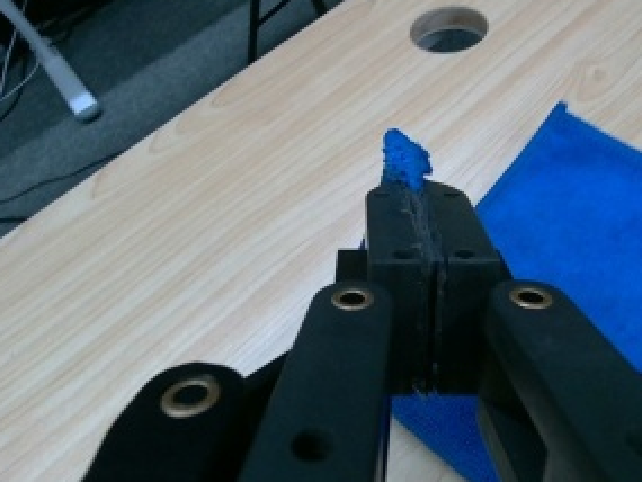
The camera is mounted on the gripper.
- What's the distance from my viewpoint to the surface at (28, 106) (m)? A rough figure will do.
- It's 1.58 m away.
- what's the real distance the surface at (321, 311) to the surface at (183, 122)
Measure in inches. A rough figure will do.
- 10 in or so.
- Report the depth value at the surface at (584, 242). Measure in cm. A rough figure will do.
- It's roughly 20 cm from the lens.
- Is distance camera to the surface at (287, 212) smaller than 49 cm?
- Yep
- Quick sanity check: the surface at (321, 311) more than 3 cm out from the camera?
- Yep
